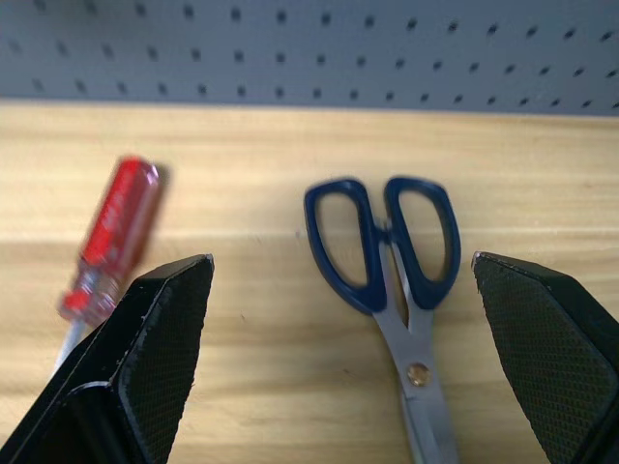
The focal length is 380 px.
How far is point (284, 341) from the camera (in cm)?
16.7
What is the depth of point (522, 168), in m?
0.238
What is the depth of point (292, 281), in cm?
18.4
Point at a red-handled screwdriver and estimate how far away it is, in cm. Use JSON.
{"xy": [110, 237], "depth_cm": 17.6}
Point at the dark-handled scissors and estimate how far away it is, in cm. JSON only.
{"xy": [418, 353], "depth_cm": 16.4}
